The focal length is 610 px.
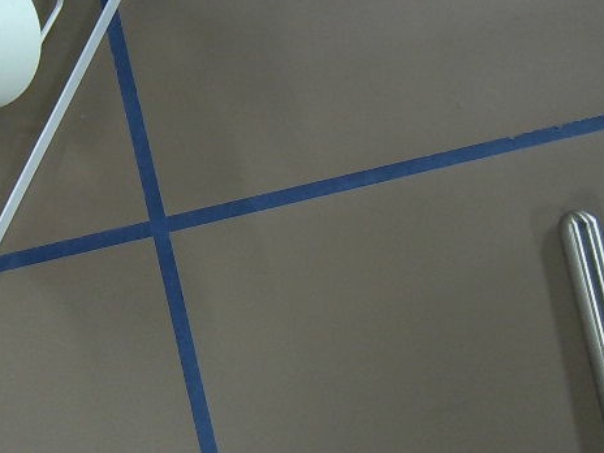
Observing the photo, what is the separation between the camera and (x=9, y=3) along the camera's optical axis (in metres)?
0.276

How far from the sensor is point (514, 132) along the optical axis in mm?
392

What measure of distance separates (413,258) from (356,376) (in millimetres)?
82

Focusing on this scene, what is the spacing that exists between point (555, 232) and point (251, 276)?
198mm

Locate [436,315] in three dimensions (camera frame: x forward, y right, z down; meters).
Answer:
(0.386, 0.085, 0.056)

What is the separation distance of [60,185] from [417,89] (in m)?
0.234

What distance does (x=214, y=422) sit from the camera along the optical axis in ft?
1.236

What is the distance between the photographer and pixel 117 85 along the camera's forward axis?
0.380 metres

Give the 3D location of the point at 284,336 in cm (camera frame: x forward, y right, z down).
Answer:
(38.0, -1.1, 6.8)

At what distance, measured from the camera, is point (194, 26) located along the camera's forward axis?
0.383 m

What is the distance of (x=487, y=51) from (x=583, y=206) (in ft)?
0.392

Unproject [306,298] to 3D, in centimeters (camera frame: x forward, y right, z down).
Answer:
(38.2, 0.3, 4.5)

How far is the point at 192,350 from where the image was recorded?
1.238 feet

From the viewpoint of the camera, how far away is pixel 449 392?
38.5 centimetres

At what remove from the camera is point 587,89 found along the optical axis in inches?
15.57

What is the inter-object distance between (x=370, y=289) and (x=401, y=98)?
125 millimetres

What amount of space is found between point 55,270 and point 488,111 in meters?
0.292

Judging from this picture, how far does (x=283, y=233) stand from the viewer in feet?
1.255
